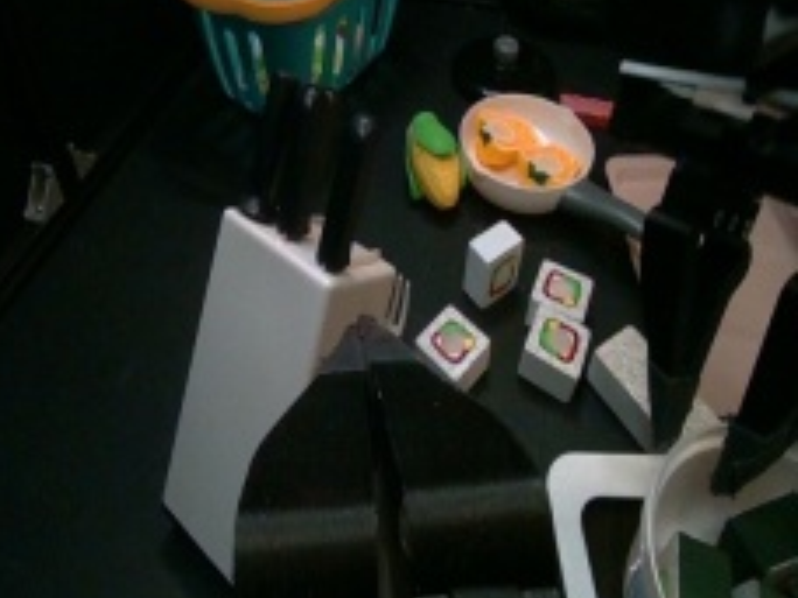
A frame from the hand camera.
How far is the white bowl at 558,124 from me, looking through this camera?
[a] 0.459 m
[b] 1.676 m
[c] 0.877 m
a
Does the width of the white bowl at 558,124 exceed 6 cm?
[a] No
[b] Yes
b
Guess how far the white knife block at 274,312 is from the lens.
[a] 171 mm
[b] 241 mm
b
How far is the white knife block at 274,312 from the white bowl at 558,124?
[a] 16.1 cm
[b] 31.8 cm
b
